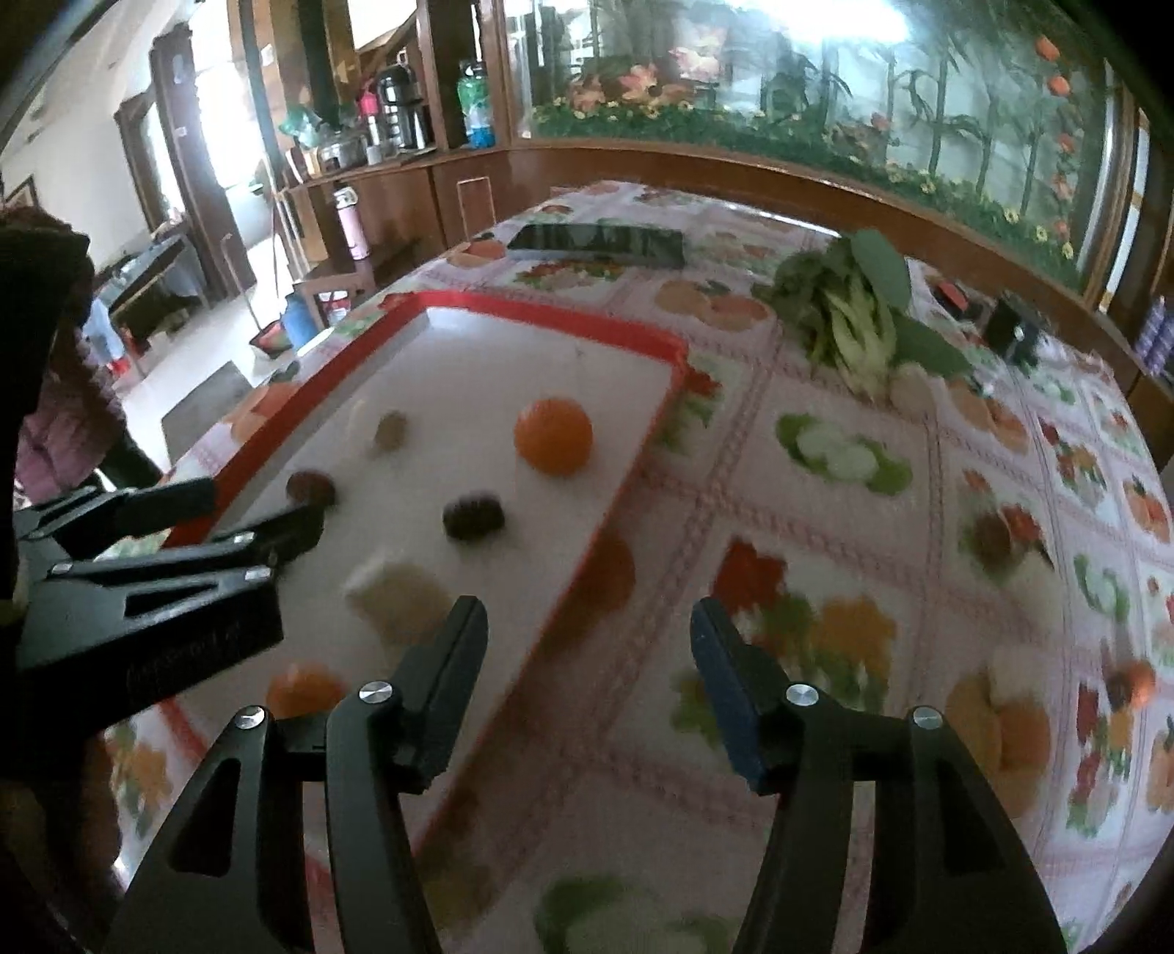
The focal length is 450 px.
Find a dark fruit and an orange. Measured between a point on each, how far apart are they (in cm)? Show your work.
Dark fruit: at (470, 518), depth ≈ 18.3 cm
Orange: at (552, 432), depth ≈ 19.6 cm
Gap across the image ≈ 5.0 cm
Depth gap = 19.6 − 18.3 = 1.3 cm
Straight-line distance = √(gap across the image² + depth gap²) = √(5.0² + 1.3²) = 5.2 cm
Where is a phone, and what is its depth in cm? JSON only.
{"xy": [650, 246], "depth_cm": 36.3}
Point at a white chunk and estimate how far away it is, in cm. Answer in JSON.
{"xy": [405, 604], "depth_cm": 14.4}
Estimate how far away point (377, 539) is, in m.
0.19
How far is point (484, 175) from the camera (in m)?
1.11
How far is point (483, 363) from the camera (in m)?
0.27
